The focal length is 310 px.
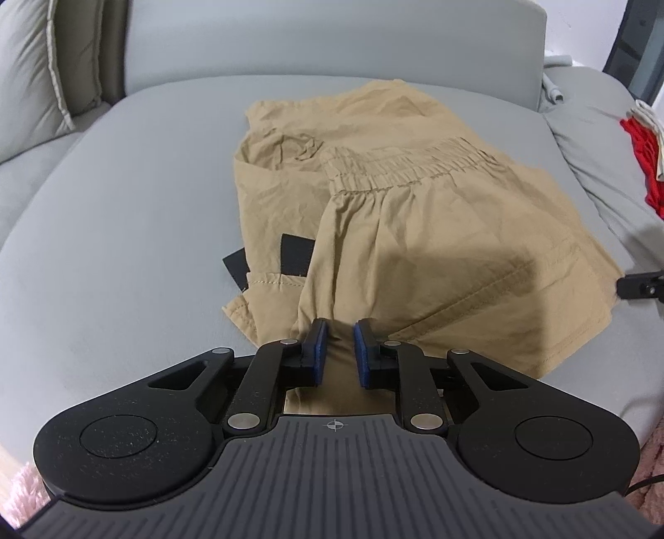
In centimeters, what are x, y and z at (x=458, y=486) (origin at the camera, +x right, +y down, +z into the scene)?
(2.2, 4.1, 4.3)

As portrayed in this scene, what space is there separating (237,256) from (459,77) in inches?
20.73

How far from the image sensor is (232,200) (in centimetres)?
26.2

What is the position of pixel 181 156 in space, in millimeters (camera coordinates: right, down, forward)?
(-176, -118, 298)

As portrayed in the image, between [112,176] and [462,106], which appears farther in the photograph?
[462,106]

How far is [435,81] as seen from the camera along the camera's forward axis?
486mm

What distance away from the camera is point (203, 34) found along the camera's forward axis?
42.2cm

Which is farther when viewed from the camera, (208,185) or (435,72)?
(435,72)

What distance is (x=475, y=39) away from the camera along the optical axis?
43.2 cm

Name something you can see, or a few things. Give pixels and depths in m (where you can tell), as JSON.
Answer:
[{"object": "black label", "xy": [296, 259]}, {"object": "tan shorts", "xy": [415, 232]}, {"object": "red garment", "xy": [641, 162]}, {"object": "grey sofa seat", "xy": [125, 232], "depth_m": 0.232}]

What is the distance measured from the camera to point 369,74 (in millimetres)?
483

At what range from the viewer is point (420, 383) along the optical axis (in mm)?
76

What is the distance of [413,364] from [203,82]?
1.800 ft

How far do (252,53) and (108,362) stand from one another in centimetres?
53.8

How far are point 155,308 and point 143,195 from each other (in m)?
0.14

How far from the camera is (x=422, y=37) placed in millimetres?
440

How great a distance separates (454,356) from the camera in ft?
0.30

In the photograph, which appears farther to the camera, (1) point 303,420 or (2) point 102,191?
(2) point 102,191
